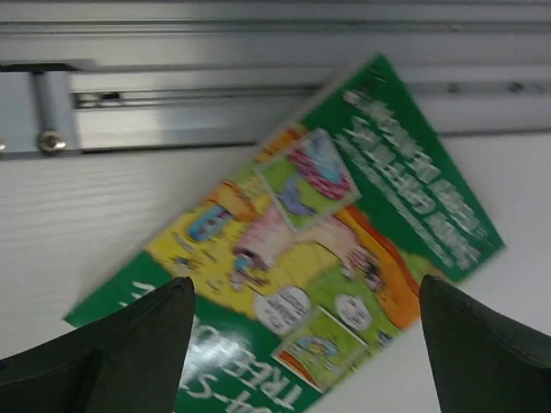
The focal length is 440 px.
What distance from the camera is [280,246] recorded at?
0.218m

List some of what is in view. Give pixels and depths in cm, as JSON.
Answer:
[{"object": "aluminium rail", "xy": [276, 86], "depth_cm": 23.4}, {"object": "green book", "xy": [308, 266], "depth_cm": 22.1}]

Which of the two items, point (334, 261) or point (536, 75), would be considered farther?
point (536, 75)

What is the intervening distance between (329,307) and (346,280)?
1.7 centimetres

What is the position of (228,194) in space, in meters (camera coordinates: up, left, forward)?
(0.005, 0.022, 0.209)

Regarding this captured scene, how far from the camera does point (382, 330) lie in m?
0.236

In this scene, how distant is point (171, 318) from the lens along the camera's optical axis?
0.126 meters

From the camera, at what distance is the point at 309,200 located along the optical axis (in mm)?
215

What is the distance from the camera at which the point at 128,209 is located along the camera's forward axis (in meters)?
0.232

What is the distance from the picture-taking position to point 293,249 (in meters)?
0.219

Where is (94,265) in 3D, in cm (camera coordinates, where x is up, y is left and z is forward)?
(-3.1, 9.5, 23.5)

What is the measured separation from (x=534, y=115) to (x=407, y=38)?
0.297ft

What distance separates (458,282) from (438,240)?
2.9 centimetres

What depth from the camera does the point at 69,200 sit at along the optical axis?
0.745 feet

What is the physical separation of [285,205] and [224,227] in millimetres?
31

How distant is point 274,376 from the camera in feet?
0.765

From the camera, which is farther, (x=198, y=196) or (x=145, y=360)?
(x=198, y=196)

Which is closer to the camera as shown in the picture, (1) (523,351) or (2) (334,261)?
(1) (523,351)
